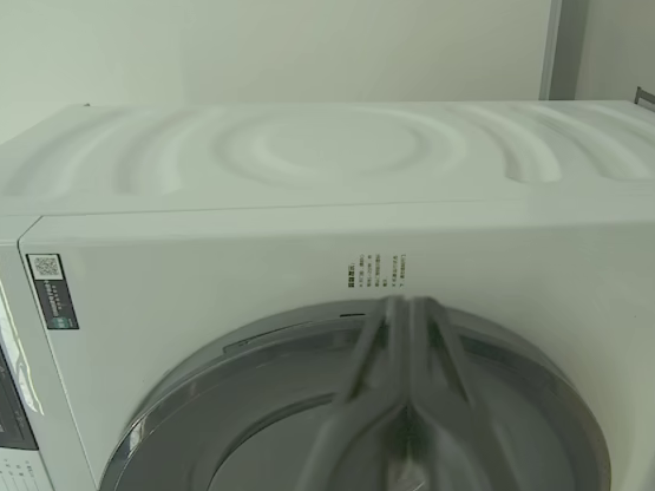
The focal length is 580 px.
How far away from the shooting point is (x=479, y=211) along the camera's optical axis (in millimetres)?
443

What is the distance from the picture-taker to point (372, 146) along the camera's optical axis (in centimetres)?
57.6

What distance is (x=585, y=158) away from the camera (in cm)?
56.1

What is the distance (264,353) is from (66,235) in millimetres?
159

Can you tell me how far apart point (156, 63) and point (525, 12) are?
1.949 feet

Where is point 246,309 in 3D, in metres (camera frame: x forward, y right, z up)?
(0.442, -0.061, -0.049)

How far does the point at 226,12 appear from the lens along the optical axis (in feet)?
3.007

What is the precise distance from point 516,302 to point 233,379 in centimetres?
22.4

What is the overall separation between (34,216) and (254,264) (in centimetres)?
17.0

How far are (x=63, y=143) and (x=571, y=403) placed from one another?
0.539 meters

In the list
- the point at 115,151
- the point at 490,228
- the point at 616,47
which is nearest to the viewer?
the point at 490,228

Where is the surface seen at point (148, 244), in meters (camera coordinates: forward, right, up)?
(0.414, -0.123, 0.000)

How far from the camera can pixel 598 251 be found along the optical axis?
1.409 feet

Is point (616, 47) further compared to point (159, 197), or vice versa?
point (616, 47)

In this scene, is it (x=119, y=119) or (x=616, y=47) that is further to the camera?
(x=616, y=47)

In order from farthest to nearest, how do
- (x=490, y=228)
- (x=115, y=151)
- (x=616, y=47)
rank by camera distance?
(x=616, y=47), (x=115, y=151), (x=490, y=228)

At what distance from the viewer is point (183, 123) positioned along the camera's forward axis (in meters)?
0.654

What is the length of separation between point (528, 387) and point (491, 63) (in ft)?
2.190

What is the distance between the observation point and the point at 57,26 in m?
0.924

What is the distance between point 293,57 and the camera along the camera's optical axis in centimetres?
94.2

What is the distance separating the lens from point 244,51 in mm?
939

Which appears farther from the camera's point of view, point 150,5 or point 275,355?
point 150,5

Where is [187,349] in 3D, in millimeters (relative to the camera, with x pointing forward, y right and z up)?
(457, -108, -81)
